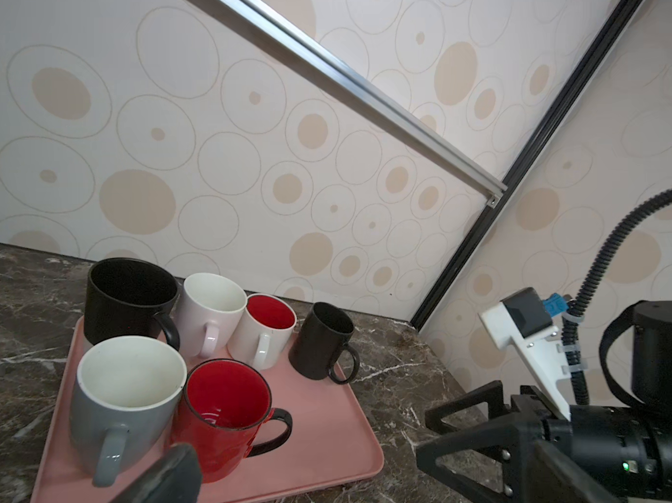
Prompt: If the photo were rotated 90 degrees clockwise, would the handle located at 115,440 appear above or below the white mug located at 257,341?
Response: Above.

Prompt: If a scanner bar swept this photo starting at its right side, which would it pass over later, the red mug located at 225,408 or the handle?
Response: The handle.

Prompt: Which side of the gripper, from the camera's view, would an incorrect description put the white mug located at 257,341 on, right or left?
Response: Right.

